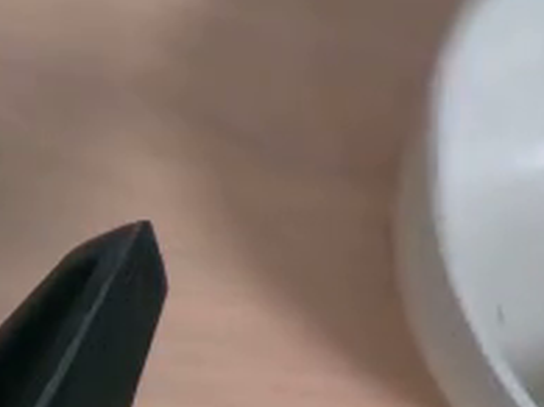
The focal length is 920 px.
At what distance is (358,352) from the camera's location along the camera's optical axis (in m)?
0.220

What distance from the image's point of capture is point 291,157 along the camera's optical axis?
0.778 feet

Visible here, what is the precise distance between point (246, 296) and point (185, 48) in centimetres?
6.7

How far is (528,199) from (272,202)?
0.226ft

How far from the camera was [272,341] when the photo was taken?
216 millimetres

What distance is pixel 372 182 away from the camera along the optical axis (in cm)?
24.0

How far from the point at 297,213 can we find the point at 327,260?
0.014 m

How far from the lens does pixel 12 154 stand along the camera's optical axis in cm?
21.9

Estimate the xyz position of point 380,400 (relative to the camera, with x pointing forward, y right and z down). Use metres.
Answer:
(0.217, 0.027, 0.048)

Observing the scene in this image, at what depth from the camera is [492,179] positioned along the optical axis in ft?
0.771

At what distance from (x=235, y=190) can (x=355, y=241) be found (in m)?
0.032

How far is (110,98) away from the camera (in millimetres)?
230

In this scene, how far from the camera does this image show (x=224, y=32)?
0.807 ft

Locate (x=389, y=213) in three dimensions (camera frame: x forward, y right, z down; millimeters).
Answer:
(237, 31, 3)

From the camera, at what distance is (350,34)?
0.843 ft

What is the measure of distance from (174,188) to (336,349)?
0.055 m

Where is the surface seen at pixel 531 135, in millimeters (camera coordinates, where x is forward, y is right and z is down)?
(236, 69, -18)

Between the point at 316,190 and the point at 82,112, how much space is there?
0.192 ft
